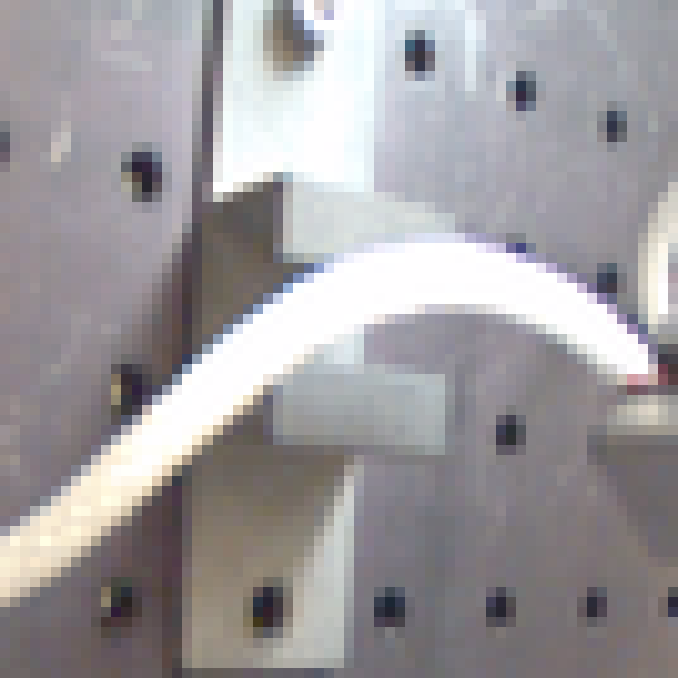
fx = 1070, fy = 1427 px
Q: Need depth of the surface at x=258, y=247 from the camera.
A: About 167 millimeters.
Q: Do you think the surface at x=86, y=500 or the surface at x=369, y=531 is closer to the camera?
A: The surface at x=86, y=500.
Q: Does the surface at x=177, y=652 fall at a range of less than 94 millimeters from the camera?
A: No.
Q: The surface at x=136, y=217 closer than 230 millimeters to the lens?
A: Yes.
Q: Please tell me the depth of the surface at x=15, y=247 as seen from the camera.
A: About 152 millimeters.
